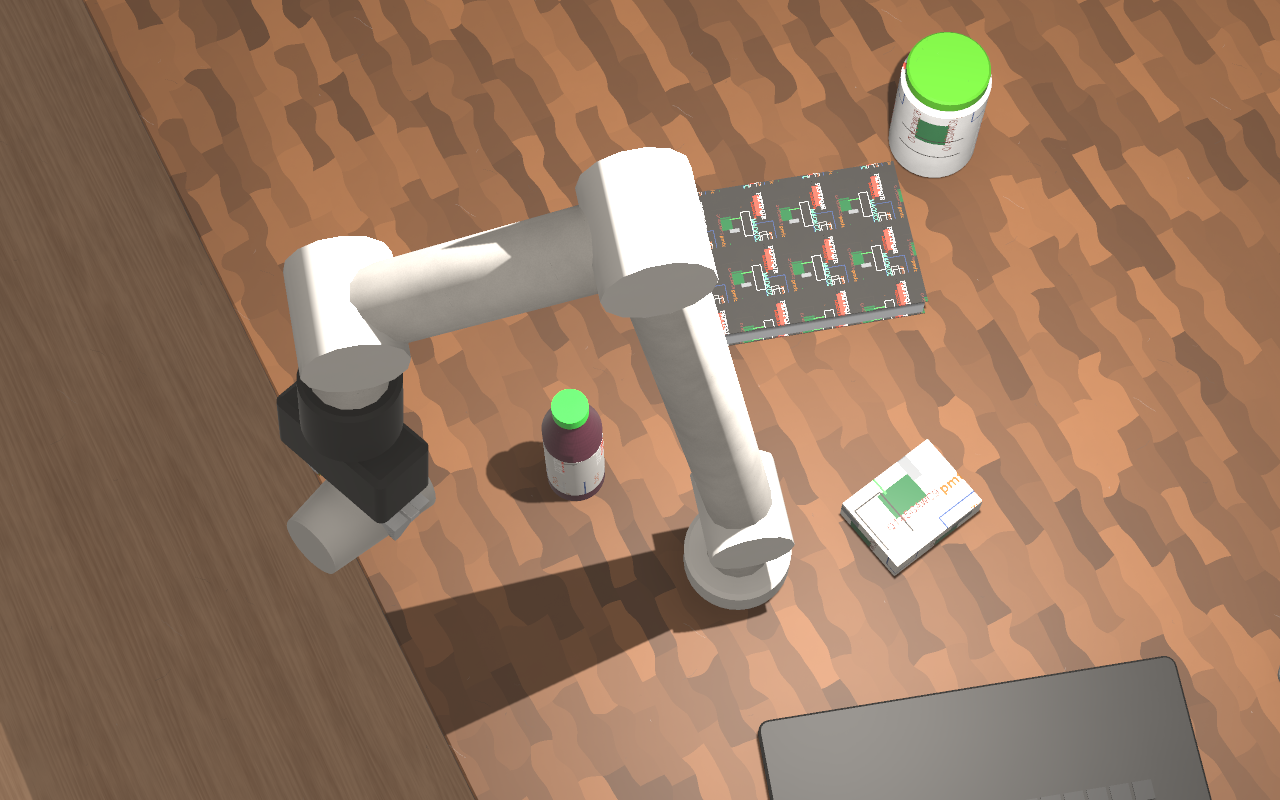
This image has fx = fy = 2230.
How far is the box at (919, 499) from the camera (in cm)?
195.9
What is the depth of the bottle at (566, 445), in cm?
180.7
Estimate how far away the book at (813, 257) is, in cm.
210.1
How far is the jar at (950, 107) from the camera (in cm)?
195.1
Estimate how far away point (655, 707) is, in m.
1.85
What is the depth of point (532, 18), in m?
2.10
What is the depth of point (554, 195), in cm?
203.4
